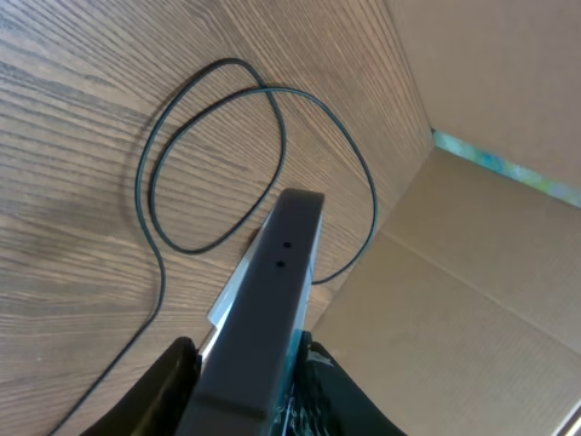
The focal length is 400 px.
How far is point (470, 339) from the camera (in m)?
0.723
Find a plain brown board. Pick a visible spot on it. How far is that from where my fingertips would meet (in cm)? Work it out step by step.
Where the fingertips would meet: at (248, 358), depth ≈ 9.5 cm
Plain brown board: at (545, 256), depth ≈ 69.0 cm
Forward = object depth - fingertip depth = 69.0 - 9.5 = 59.5 cm
Right of the fingertips ≈ 52.1 cm
Down from the fingertips ≈ 3.3 cm
Total distance = √(forward² + right² + down²) = √(59.5² + 52.1² + 3.3²) = 79.2 cm
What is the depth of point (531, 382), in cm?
66.2
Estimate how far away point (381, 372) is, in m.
0.792
